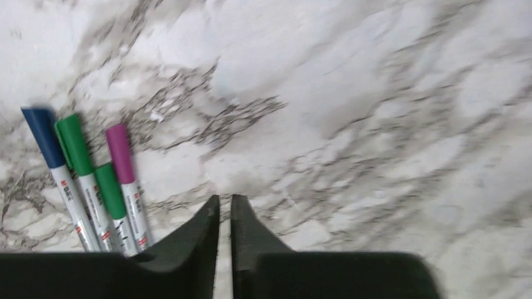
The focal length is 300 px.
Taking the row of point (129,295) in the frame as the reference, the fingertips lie above it.
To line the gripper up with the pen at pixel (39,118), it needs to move 4.7 inches left.
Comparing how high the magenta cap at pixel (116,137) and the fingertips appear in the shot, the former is higher.
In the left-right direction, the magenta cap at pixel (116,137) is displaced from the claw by 2.9 inches left.
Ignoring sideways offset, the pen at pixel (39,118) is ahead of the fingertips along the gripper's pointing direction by 2.4 inches.
